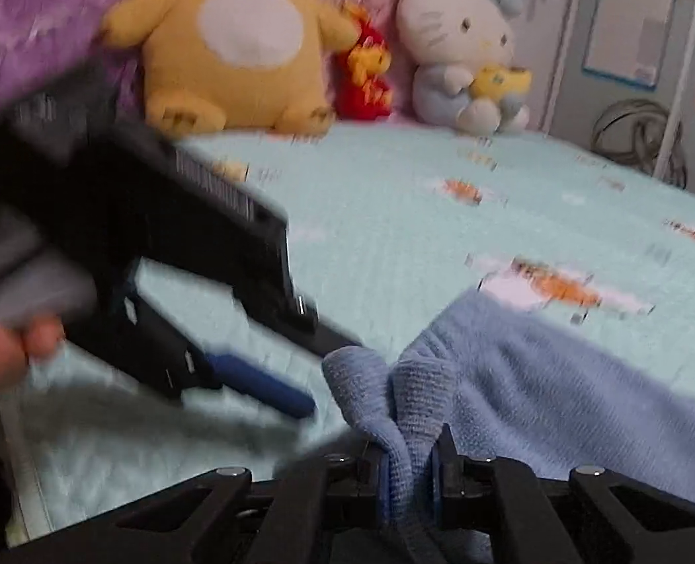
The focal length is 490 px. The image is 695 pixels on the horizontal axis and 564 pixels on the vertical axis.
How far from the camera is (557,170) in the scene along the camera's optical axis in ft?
3.841

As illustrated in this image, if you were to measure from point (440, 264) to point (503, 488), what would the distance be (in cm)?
46.8

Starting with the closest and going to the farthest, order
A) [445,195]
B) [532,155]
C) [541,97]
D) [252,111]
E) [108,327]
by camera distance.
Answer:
[108,327] → [445,195] → [252,111] → [532,155] → [541,97]

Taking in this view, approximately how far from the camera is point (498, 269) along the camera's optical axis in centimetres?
54.7

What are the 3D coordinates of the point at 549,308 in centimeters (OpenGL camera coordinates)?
(20.4, -2.6, -47.0)

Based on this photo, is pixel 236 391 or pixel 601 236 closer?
pixel 236 391

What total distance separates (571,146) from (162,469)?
5.810ft

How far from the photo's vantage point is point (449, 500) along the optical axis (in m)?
0.090

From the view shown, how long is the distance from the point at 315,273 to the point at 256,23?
0.684 m

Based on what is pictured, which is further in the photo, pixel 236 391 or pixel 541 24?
pixel 541 24

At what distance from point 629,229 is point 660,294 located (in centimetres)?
29.9

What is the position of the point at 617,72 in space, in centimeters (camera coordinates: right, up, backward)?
(136.2, 113.7, -213.9)

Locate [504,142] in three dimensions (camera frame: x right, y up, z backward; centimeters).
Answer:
(46.6, 43.2, -141.4)

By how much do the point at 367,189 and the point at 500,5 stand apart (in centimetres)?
116.4

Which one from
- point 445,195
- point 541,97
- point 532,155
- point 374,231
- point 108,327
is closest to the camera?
point 108,327

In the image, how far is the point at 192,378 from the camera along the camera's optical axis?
0.771 ft

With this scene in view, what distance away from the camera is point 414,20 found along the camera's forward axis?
1342mm

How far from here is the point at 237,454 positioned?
0.259m

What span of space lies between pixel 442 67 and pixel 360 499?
4.963 ft

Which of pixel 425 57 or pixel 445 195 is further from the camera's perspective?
pixel 425 57

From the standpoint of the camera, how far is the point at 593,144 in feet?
7.729

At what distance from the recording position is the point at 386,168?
0.919m

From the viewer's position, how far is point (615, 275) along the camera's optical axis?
22.74 inches
